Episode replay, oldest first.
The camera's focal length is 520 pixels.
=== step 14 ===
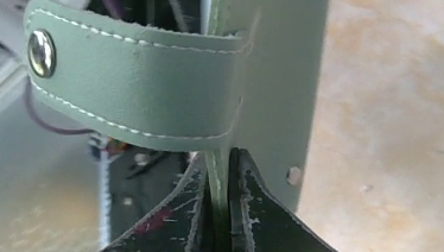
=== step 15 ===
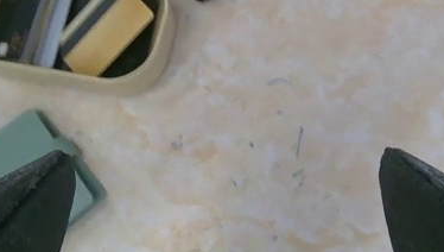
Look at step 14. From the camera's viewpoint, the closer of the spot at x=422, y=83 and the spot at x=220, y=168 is the spot at x=220, y=168.
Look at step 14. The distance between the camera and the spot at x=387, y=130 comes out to four hundred eighteen millimetres.
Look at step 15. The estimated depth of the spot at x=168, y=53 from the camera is four hundred thirty-nine millimetres.
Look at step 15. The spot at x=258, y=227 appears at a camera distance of four hundred six millimetres.
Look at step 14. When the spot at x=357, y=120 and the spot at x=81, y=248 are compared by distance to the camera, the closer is the spot at x=357, y=120.
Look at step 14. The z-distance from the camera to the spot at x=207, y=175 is one hundred eighteen millimetres.
